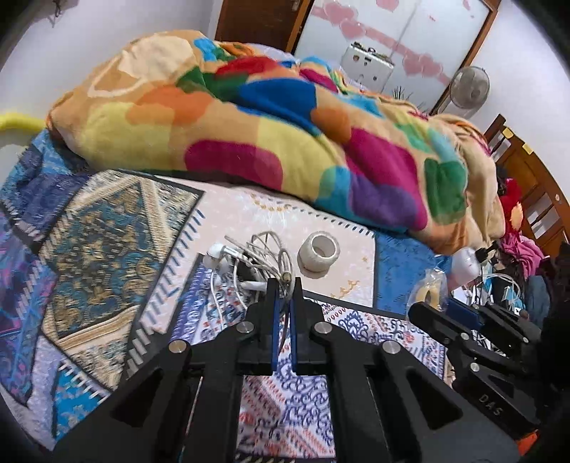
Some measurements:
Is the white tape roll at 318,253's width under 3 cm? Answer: No
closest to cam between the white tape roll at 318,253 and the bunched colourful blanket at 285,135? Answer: The white tape roll
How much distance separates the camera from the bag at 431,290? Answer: 13.4 cm
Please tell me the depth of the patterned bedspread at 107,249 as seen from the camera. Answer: 17.4 cm
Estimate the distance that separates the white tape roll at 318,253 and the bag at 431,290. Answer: 11.7 cm
